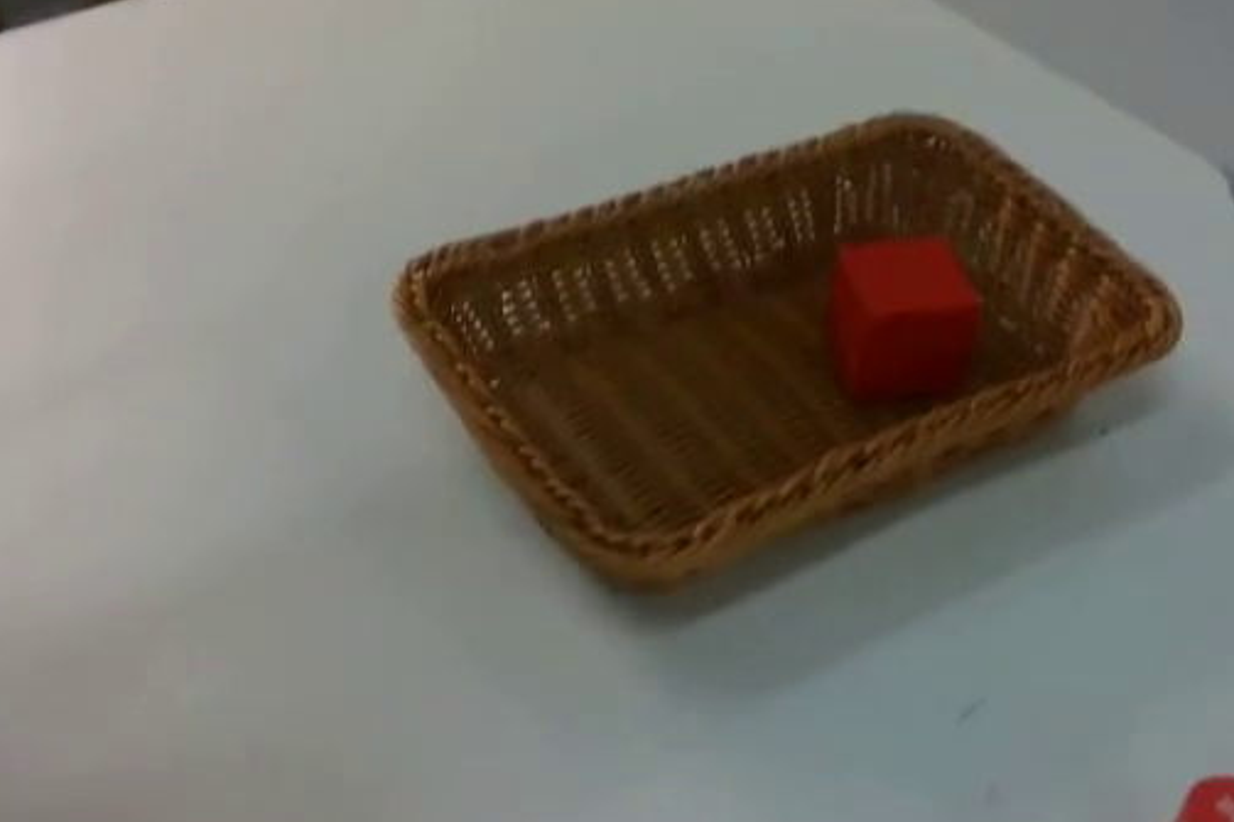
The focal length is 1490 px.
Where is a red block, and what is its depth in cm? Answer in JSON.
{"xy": [901, 303], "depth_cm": 60.3}
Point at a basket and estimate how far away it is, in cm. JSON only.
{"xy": [629, 349], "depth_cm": 65.4}
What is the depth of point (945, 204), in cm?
70.9
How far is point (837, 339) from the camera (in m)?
0.641
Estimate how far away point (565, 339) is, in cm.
64.7
